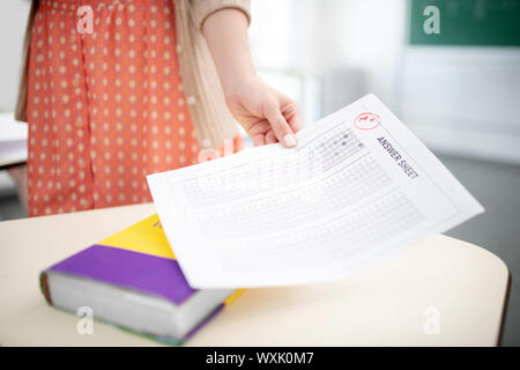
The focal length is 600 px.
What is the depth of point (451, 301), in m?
0.564
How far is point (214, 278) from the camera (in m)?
0.527
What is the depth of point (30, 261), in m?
0.631
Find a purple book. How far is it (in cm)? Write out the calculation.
Position in the image: (133, 285)
Opposite edges: (47, 268), (223, 305)
Span in pixels = √((223 - 47)² + (305 - 268)²) = 180 px
True span ≈ 16.0 cm
Distance from the camera = focal length · true span / span in pixels = 600 · 16.0 / 180 = 53.3 cm
